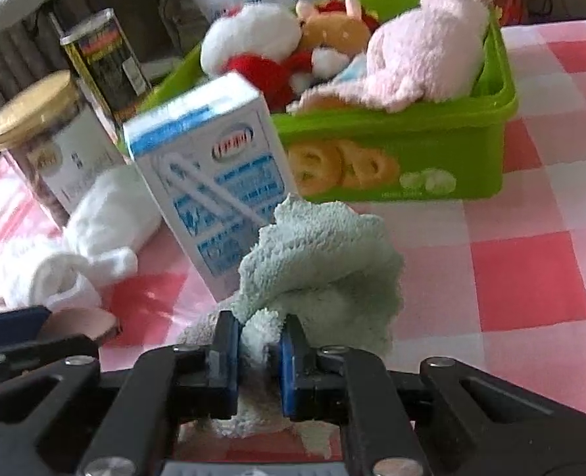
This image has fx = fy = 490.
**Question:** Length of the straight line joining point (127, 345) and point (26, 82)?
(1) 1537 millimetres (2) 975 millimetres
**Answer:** (1) 1537 millimetres

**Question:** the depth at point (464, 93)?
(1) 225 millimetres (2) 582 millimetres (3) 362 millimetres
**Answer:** (1) 225 millimetres

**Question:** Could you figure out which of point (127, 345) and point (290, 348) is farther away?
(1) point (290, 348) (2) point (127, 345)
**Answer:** (2) point (127, 345)

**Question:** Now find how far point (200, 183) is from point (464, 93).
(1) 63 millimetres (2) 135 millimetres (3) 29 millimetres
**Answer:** (2) 135 millimetres

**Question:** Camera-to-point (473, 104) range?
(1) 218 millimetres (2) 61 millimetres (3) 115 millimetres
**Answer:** (1) 218 millimetres

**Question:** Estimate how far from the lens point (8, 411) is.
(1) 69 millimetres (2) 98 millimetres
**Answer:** (1) 69 millimetres

